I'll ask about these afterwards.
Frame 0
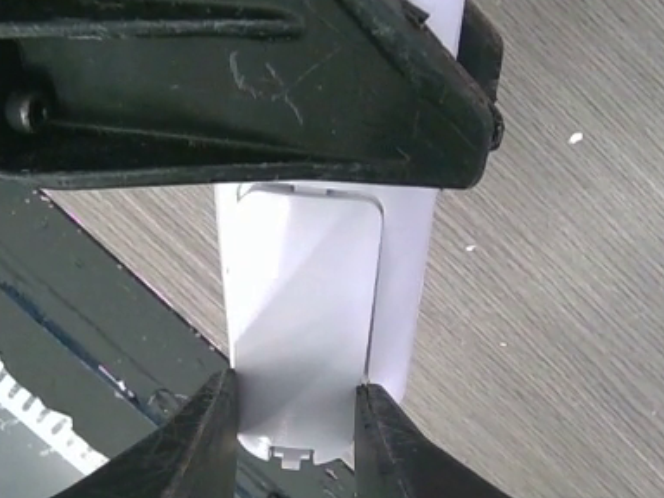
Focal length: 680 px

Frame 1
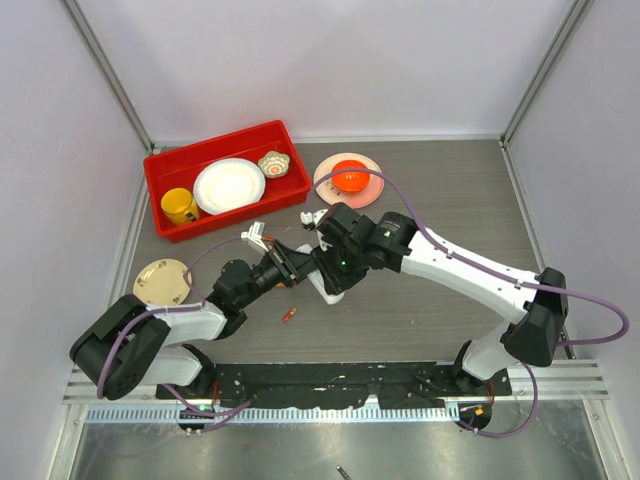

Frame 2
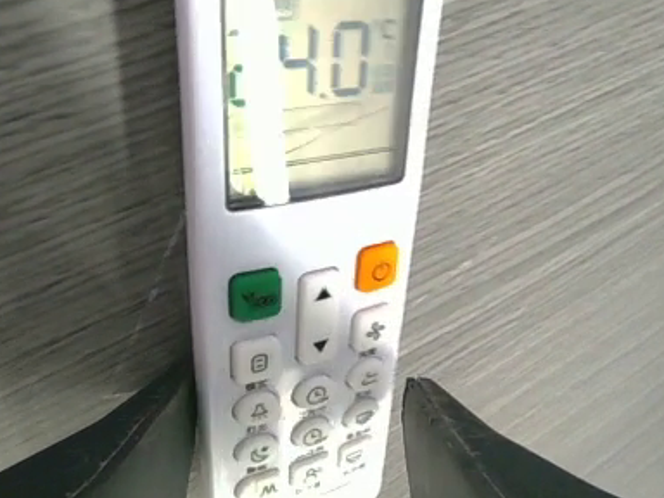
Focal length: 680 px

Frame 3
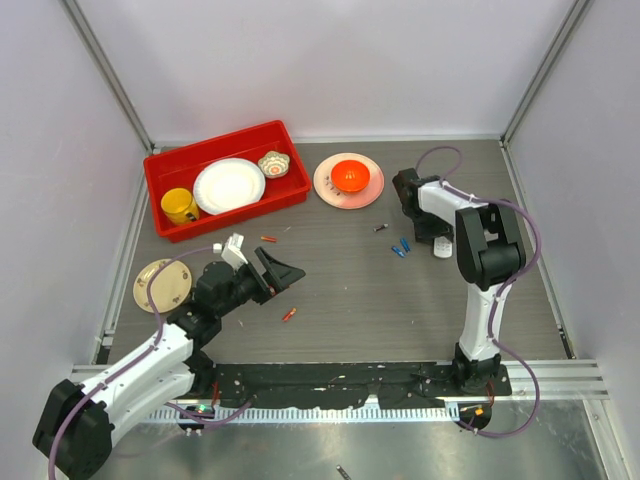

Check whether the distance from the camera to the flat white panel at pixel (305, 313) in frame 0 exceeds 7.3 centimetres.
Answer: Yep.
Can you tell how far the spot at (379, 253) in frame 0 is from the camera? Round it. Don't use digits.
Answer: Thirteen centimetres.
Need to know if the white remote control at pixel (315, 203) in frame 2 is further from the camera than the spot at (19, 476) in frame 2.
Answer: Yep.
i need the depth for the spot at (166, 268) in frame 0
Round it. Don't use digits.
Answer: Thirty-three centimetres.
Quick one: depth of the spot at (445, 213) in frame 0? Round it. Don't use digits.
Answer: Thirty centimetres.
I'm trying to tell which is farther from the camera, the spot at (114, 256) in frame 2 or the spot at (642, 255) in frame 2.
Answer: The spot at (642, 255) in frame 2.
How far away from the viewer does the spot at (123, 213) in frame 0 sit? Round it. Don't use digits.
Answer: Thirty-three centimetres.
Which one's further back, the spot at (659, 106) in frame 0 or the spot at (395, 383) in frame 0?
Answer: The spot at (659, 106) in frame 0.
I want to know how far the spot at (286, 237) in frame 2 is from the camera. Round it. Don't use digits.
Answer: Twelve centimetres.
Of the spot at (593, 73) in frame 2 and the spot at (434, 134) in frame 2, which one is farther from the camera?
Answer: The spot at (593, 73) in frame 2.
